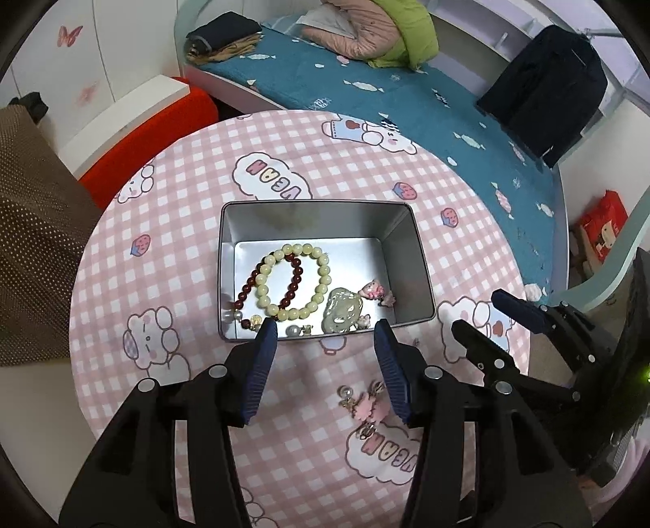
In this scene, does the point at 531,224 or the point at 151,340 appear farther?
the point at 531,224

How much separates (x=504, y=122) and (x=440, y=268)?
1368mm

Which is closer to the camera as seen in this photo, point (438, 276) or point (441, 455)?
point (441, 455)

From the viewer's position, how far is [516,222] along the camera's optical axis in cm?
70.4

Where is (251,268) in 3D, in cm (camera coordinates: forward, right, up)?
(21.1, -6.4, -0.6)

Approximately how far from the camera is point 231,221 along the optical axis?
17.6cm

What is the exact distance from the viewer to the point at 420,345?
216 millimetres

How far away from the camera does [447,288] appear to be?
24.3 cm

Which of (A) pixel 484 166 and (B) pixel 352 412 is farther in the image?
(A) pixel 484 166

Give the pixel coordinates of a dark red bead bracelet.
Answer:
(296,271)

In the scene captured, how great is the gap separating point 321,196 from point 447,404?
22.6 centimetres

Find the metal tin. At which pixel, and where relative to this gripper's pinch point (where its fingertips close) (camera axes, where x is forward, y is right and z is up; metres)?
(422, 276), offset (0.042, 0.071, 0.024)

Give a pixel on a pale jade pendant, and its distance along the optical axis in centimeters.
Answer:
[341, 310], 21.0 centimeters

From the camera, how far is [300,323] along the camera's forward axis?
20.1cm

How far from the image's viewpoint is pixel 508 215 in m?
0.706

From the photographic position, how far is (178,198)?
0.727 ft

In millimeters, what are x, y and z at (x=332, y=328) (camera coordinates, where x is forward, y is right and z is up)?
(205, 5, -56)

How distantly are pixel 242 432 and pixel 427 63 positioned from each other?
187.7 centimetres

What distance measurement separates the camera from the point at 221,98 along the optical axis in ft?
2.778

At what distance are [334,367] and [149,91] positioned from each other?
1.227m
